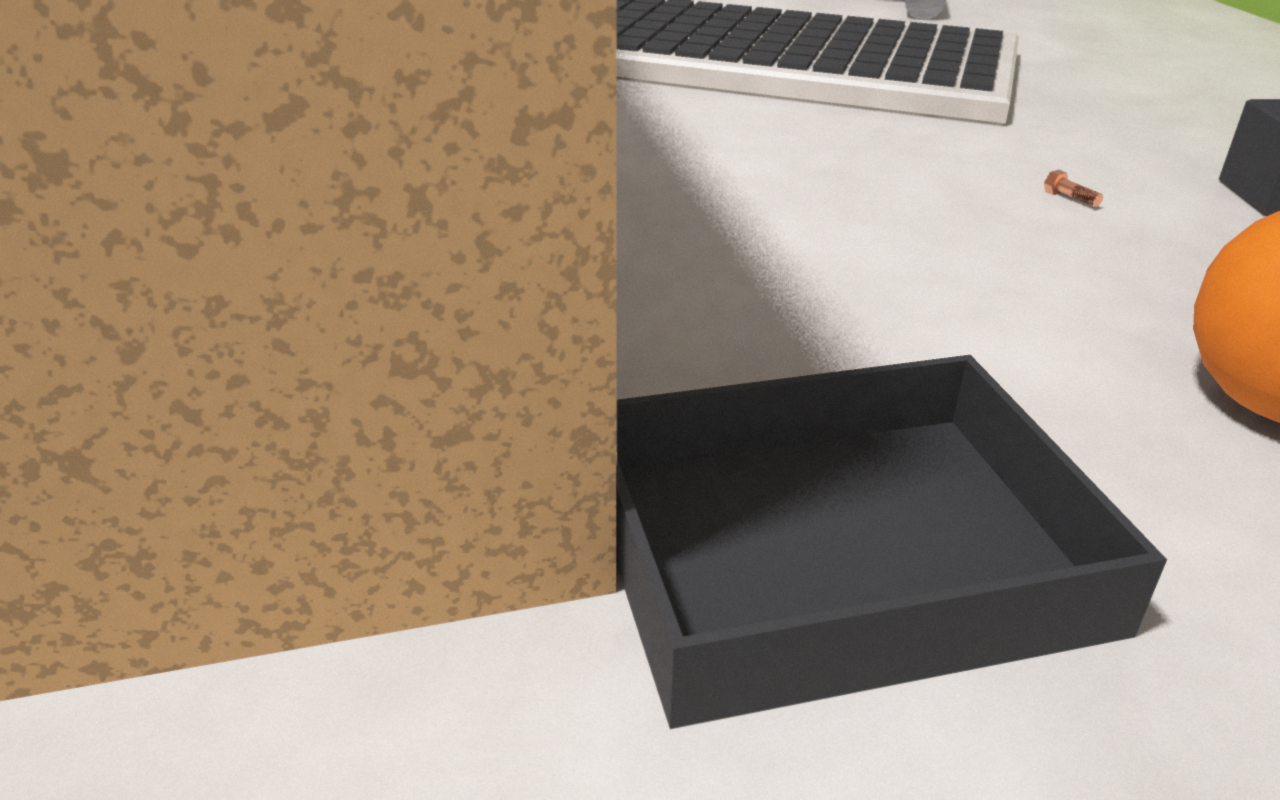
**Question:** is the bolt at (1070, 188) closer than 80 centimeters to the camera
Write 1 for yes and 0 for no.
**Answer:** 1

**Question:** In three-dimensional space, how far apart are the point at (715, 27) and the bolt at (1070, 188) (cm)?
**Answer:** 25.0 centimeters.

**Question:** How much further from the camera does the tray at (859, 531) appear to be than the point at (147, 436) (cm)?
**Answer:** 6.9 centimeters.

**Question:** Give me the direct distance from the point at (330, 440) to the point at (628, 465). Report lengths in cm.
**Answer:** 9.7 centimeters.

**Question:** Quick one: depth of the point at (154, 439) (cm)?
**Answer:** 19.1 centimeters.

